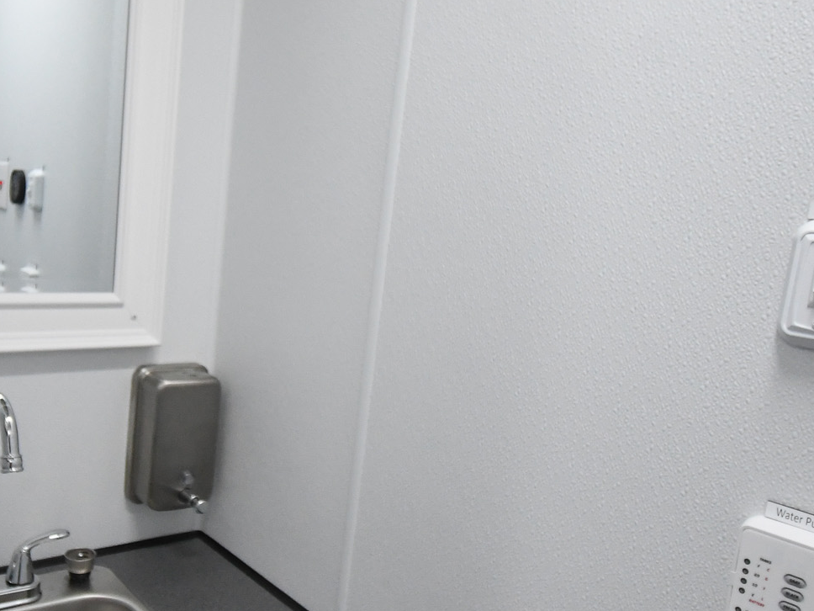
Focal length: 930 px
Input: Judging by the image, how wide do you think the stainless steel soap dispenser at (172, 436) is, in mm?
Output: 117
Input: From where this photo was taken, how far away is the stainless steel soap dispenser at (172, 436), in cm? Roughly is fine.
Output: 125
